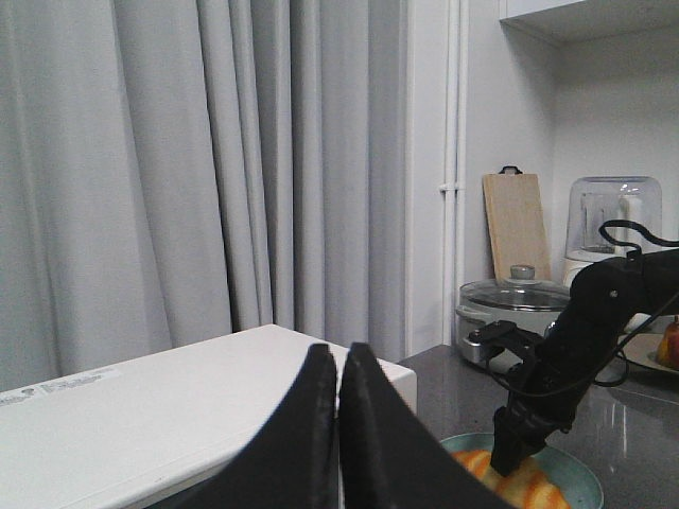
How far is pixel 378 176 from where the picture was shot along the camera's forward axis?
0.978 metres

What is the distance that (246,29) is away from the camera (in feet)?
2.427

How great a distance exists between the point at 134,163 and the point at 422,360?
2.122ft

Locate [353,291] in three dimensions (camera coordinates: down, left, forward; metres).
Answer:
(0.101, -0.024, 0.912)

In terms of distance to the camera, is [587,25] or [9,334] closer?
[9,334]

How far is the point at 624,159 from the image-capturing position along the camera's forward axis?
1419mm

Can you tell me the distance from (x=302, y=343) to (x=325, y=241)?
1.139ft

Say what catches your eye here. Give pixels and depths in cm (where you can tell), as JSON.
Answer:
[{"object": "bread", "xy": [520, 491], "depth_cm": 58.0}, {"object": "wooden board", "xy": [517, 223], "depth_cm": 132.7}, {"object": "blender", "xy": [614, 213]}, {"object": "lidded pot", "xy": [520, 308], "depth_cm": 93.5}, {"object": "plate", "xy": [582, 487], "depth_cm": 59.1}]

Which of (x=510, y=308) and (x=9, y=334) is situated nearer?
(x=9, y=334)

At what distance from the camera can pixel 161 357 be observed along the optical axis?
521 mm

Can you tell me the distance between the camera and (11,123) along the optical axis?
570 mm

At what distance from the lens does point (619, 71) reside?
1419 millimetres

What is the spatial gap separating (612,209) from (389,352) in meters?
0.680

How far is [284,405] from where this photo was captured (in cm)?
8.5

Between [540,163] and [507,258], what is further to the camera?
[540,163]

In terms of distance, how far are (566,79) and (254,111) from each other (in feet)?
3.682

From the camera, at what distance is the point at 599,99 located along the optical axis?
1.457 metres

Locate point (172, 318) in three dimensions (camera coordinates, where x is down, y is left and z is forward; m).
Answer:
(0.113, 0.222, 0.696)
